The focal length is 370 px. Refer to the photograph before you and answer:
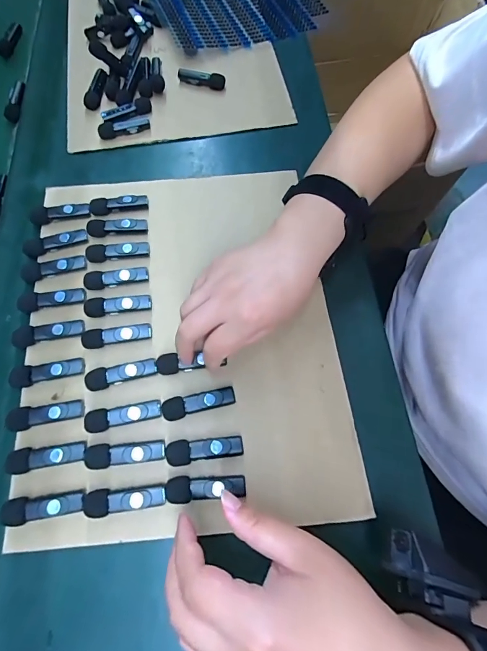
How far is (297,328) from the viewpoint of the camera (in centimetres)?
37.2

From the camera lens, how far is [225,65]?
46.3 centimetres

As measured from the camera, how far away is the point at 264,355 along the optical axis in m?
0.363

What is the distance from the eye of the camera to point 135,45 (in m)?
0.456

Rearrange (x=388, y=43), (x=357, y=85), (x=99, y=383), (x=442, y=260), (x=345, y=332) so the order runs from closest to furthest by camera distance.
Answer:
(x=442, y=260), (x=99, y=383), (x=345, y=332), (x=388, y=43), (x=357, y=85)

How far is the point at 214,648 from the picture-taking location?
0.735 feet

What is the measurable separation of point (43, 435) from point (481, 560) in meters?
0.520

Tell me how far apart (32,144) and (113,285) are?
0.758 ft

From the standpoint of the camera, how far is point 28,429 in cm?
32.5

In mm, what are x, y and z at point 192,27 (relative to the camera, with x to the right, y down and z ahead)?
(-73, -425, 463)

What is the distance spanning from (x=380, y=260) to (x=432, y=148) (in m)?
0.201

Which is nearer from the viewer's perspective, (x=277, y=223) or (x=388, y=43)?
(x=277, y=223)

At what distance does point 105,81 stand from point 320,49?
21.08 inches

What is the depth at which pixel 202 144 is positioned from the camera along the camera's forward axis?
43.2cm

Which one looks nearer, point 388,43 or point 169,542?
point 169,542

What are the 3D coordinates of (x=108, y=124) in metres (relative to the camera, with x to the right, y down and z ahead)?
(-0.168, -0.249, 0.412)

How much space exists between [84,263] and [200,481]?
0.234m

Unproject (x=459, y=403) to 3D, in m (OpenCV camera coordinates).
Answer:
(0.162, 0.055, 0.310)

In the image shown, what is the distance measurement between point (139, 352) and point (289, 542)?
0.636 ft

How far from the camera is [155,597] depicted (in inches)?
12.51

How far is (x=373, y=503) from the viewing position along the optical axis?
343 millimetres

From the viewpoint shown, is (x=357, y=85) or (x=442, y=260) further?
(x=357, y=85)

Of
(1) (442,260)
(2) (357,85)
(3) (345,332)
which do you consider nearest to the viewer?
(1) (442,260)
